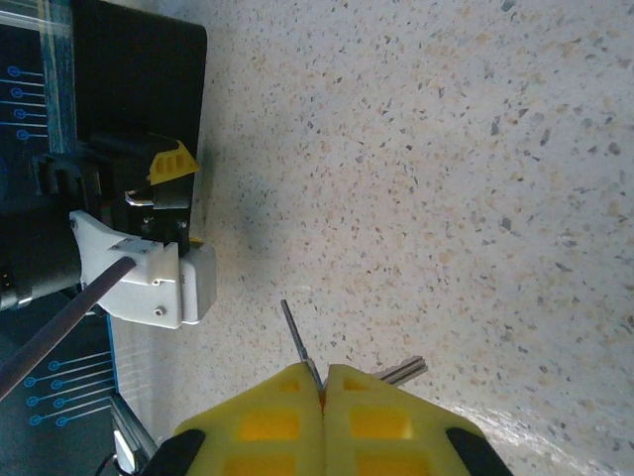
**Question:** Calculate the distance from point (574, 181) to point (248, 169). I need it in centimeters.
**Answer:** Straight line: 18.8 centimeters.

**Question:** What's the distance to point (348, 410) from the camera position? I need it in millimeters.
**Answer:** The depth is 70 millimeters.

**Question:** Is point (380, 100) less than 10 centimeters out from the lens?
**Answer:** no

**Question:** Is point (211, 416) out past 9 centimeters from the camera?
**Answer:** no

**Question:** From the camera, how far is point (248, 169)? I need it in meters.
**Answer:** Depth: 0.253 meters.

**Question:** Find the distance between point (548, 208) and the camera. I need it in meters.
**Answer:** I'd say 0.116 meters.

